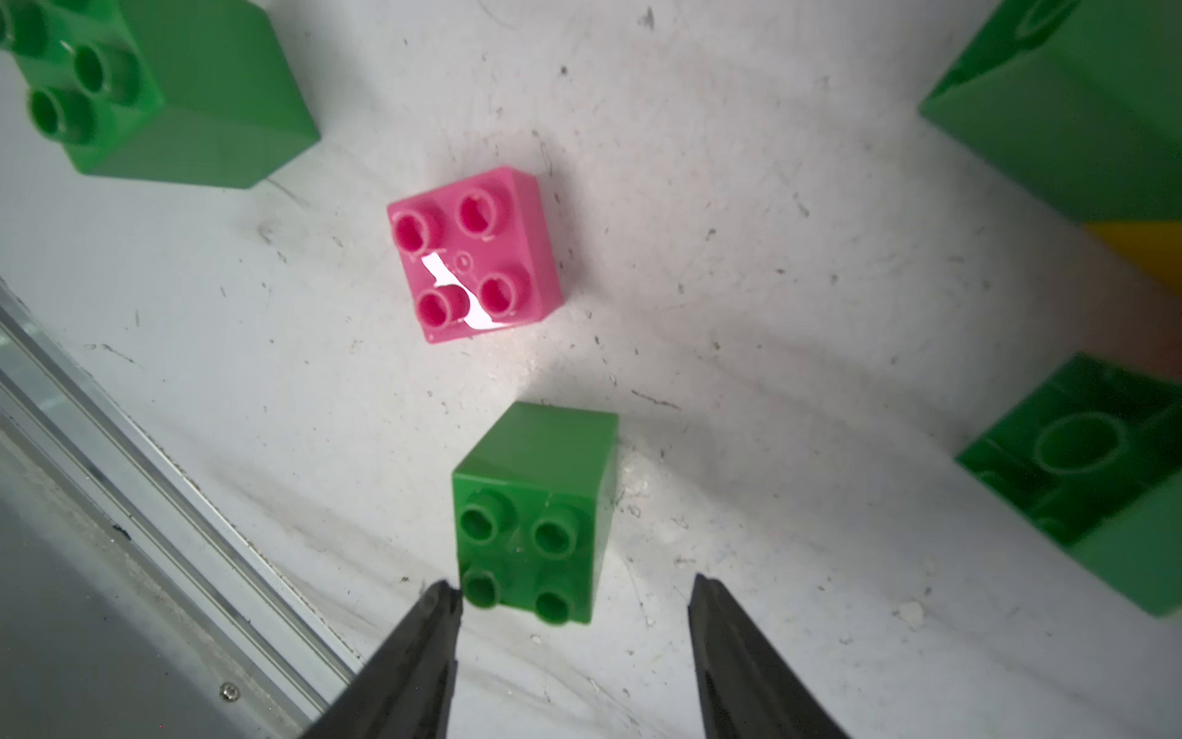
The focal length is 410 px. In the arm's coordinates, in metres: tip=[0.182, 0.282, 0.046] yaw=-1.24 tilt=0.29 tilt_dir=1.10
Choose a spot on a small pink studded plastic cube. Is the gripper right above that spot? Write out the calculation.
Small pink studded plastic cube: at (472, 257)
Going straight down, the gripper lands at: (579, 605)
Error right in the picture: about -0.026 m
Error up in the picture: about 0.071 m
Picture right, in the arm's axes = (cos(yaw), sin(yaw)) = (cos(-1.24), sin(-1.24)) = (0.325, -0.946)
Picture up, in the arm's axes = (-sin(yaw), cos(yaw)) = (0.946, 0.325)
Move = error right * picture right + error up * picture up = -0.026 * (0.325, -0.946) + 0.071 * (0.946, 0.325) = (0.059, 0.048) m
New position = tip + move = (0.182, 0.282) + (0.059, 0.048) = (0.241, 0.330) m
Length of the move = sqrt(0.059^2 + 0.048^2) = 0.076 m
Lined up (within 0.02 m)? 0.076 >= 0.02, so no
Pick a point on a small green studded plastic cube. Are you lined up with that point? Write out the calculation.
Small green studded plastic cube: at (537, 488)
Going straight down, the gripper lands at: (579, 605)
Error right in the picture: about -0.008 m
Error up in the picture: about 0.028 m
Picture right, in the arm's axes = (cos(yaw), sin(yaw)) = (cos(-1.24), sin(-1.24)) = (0.325, -0.946)
Picture up, in the arm's axes = (-sin(yaw), cos(yaw)) = (0.946, 0.325)
Move = error right * picture right + error up * picture up = -0.008 * (0.325, -0.946) + 0.028 * (0.946, 0.325) = (0.024, 0.017) m
New position = tip + move = (0.182, 0.282) + (0.024, 0.017) = (0.206, 0.299) m
Length of the move = sqrt(0.024^2 + 0.017^2) = 0.029 m
Lined up (within 0.02 m)? 0.029 >= 0.02, so no
